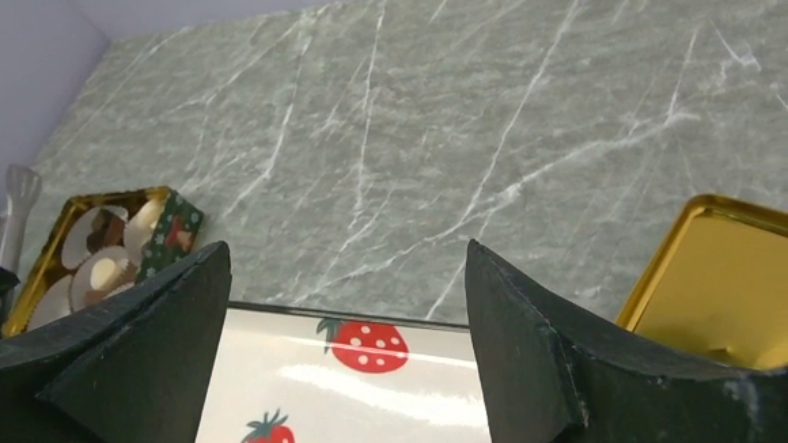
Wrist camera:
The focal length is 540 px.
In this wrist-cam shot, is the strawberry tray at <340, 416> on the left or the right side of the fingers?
left

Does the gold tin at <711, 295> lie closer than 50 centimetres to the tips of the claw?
yes

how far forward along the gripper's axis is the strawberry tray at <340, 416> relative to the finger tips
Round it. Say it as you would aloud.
four centimetres

